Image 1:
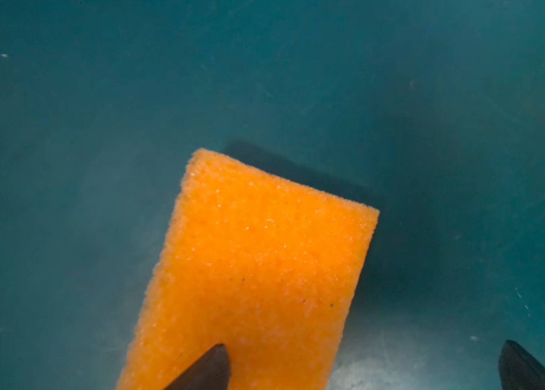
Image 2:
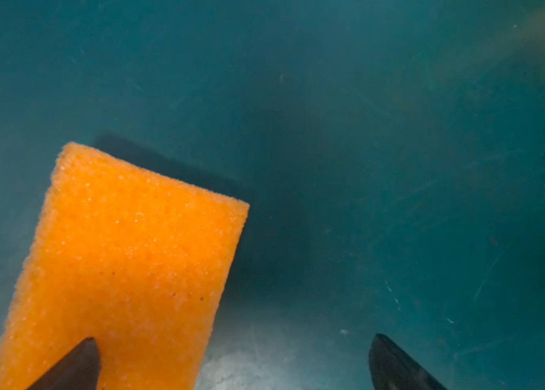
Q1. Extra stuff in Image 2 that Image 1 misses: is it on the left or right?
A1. Right.

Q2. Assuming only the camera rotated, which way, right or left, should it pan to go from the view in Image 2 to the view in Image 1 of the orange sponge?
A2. Left.

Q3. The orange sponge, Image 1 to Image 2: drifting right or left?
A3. Left.

